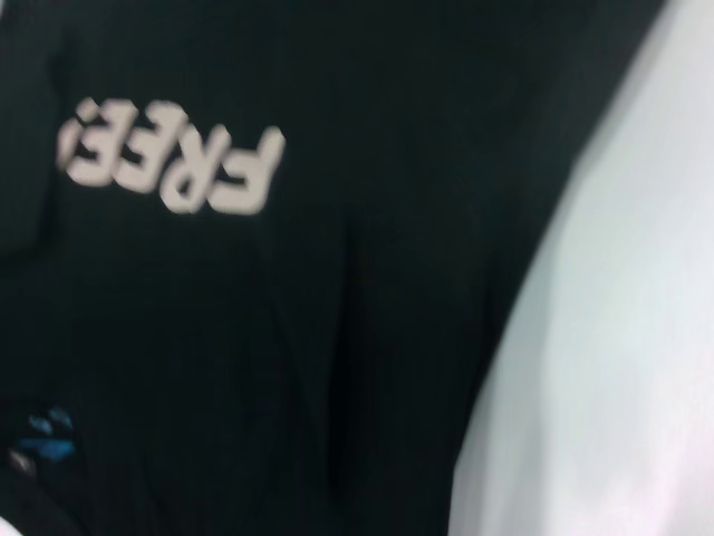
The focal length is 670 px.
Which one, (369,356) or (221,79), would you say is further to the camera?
(221,79)

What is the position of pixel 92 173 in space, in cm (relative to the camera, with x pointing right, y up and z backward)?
(-16.0, 5.6, -40.1)

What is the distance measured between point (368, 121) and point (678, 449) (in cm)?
19.2

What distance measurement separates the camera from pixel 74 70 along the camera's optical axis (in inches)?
17.56

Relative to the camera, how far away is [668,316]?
23.6cm

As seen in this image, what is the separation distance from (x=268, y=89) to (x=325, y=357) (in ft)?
0.504

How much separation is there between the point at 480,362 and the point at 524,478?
4.5cm

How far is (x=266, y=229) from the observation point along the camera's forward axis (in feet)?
1.074

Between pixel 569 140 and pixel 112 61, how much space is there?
0.299 metres

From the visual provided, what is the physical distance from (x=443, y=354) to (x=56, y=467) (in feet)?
0.683

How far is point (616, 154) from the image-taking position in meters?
0.263

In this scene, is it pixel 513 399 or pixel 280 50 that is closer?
pixel 513 399

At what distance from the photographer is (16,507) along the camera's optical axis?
342 millimetres

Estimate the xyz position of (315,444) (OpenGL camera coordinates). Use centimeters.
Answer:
(-2.0, -7.3, -28.0)

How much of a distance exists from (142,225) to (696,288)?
270 mm

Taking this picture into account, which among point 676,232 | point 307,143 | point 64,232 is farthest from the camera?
point 64,232

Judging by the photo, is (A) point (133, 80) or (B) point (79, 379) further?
(A) point (133, 80)

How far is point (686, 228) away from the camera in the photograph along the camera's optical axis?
9.54 inches

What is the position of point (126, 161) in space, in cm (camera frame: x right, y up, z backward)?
(-13.6, 6.2, -39.1)

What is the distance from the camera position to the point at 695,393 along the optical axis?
22.5 cm

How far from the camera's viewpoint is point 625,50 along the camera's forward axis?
0.277 meters

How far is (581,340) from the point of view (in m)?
0.246

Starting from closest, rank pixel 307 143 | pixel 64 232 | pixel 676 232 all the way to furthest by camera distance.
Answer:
pixel 676 232, pixel 307 143, pixel 64 232
